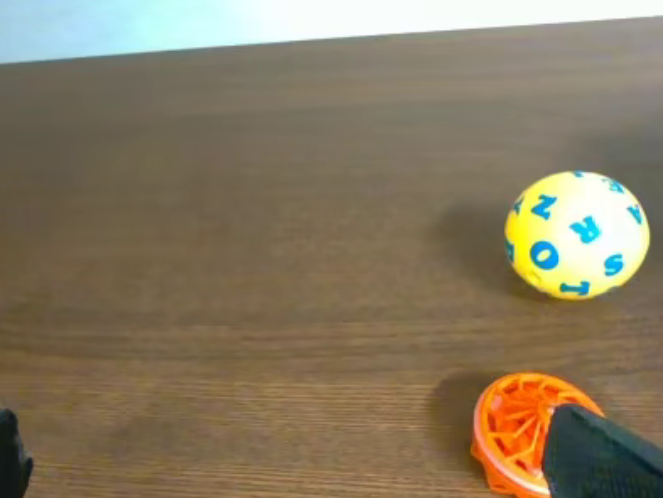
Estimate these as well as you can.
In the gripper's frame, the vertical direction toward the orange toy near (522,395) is down.
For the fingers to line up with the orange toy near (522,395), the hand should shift 10 centimetres to the right.
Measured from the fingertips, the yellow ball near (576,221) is 21 centimetres away.
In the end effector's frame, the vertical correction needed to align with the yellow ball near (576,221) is 3 centimetres down.
